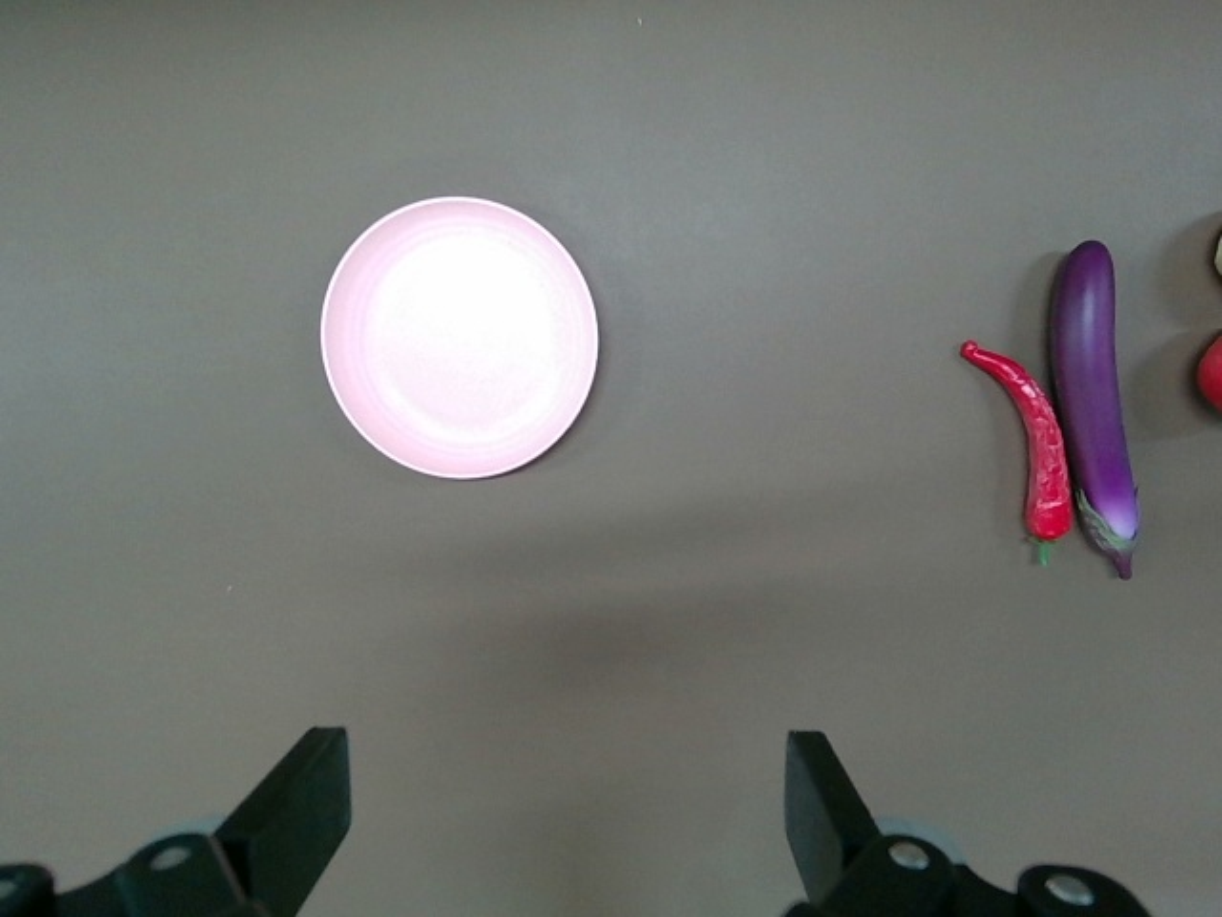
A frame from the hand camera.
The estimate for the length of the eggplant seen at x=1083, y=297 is 9 inches.
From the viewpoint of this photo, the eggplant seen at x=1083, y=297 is 20 inches away.
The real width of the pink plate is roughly 8 inches.
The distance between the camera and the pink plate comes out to 21 inches.
